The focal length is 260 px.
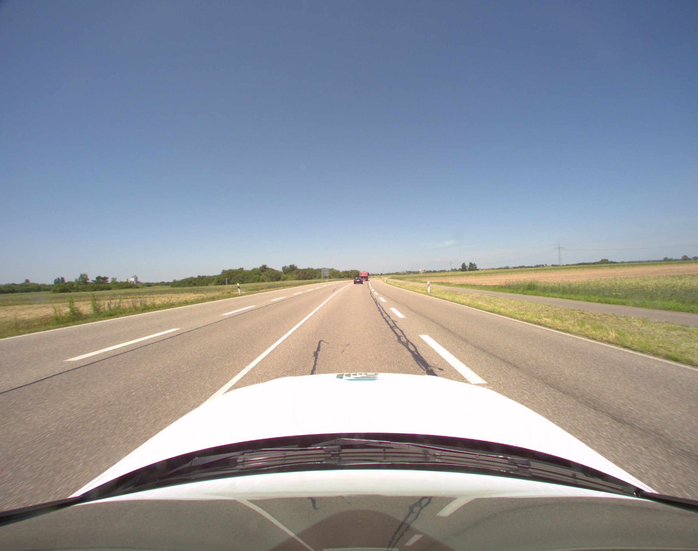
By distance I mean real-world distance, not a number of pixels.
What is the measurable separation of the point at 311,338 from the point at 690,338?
9.17 meters

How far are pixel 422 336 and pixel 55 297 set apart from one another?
8026 cm

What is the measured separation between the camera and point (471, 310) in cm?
1114

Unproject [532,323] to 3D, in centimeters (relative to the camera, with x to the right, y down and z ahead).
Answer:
(553, 153, 809)

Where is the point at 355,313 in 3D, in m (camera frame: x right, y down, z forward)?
(0.06, 1.62, 10.71)

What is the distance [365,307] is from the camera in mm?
12843

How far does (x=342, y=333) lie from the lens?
7047 millimetres

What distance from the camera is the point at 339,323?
8521 millimetres

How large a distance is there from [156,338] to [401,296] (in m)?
15.7

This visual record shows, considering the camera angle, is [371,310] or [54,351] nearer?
[54,351]

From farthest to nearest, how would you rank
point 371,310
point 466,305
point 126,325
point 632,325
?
point 466,305
point 371,310
point 126,325
point 632,325

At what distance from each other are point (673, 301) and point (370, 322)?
12.8 meters

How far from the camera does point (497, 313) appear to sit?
1029 centimetres

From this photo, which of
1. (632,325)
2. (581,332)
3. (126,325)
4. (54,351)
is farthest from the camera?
(126,325)

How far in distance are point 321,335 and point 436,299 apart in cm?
1164

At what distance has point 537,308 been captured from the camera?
11875 millimetres

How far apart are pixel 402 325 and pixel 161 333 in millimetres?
6909

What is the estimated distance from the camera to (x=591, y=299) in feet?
44.2

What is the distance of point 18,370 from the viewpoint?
446cm

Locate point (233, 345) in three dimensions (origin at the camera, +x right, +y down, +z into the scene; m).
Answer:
(-2.70, 1.59, 5.85)

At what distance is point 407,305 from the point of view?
13279mm

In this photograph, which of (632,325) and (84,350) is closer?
(84,350)

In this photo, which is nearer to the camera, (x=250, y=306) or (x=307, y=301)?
(x=250, y=306)
